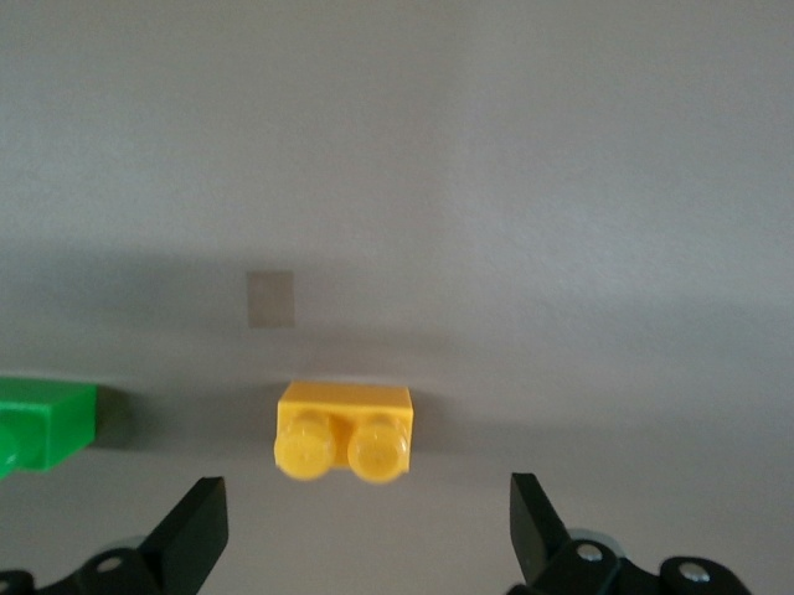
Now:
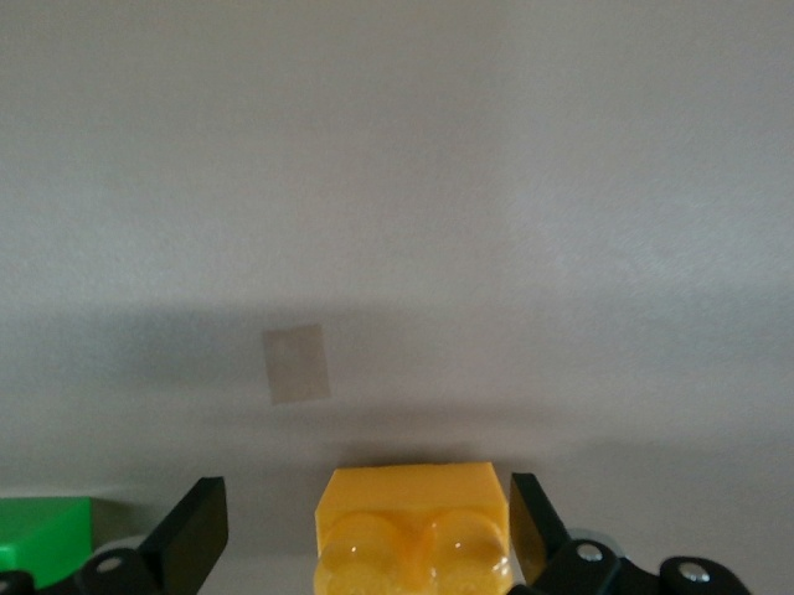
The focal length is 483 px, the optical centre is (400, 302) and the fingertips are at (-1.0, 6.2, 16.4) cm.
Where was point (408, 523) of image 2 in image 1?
[342, 419]
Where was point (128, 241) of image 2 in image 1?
[145, 186]
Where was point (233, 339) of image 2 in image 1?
[223, 275]
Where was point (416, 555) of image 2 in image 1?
[346, 441]
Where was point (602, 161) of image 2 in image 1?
[517, 177]
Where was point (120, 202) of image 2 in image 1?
[141, 154]
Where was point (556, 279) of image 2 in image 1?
[472, 260]
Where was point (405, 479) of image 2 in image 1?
[344, 391]
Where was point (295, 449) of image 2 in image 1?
[264, 362]
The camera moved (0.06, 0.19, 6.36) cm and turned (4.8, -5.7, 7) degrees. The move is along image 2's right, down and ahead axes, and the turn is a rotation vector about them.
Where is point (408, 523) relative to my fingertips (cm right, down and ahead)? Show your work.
In image 1: (342, 419)
Lens distortion: small
Without the rotation = (342, 419) rotated by (-4.8, 5.7, -7) degrees = (407, 465)
Disparity in y = 465 − 523 = -58 px
Pixels from centre = 465 − 302 = 163 px
Depth = (focal length × move down − pixels from centre × move ahead) ÷ disparity = (483 × 0.19 − 163 × 6.36) ÷ (-58) = (91.77 − 1036.68) ÷ (-58) = -944.91 ÷ (-58) = 16.3 cm
Right of the camera = (x − centre x) × depth ÷ focal length = (408 − 400) × 16.3 ÷ 483 = 0.3 cm
Down from the camera = (y − centre y) × depth ÷ focal length = (523 − 302) × 16.3 ÷ 483 = 7.5 cm
From the fingertips = (right, down, depth) − fingertips = (0.3, 7.5, 16.3) − (-1.0, 6.2, 16.4) = (1.3, 1.3, -0.1) cm
Between the fingers? maybe
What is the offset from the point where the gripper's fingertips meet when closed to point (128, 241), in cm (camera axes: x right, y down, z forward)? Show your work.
In image 1: (145, 186)
Lens distortion: small
Without the rotation = (145, 186) rotated by (-4.8, 5.7, -7) degrees = (197, 259)
Disparity in x = 197 − 128 = 69 px
Pixels from centre = 197 − 400 = -203 px
Depth = (focal length × move right − pixels from centre × move ahead) ÷ disparity = (483 × 0.06 − (-203) × 6.36) ÷ 69 = (28.98 − (-1291.08)) ÷ 69 = 1320.06 ÷ 69 = 19.1 cm
Right of the camera ≈ -10.9 cm
Down from the camera ≈ -2.5 cm
From the fingertips = (right, down, depth) − fingertips = (-10.9, -2.5, 19.1) − (-1.0, 6.2, 16.4) = (-9.9, -8.7, 2.7) cm
Between the fingers? no
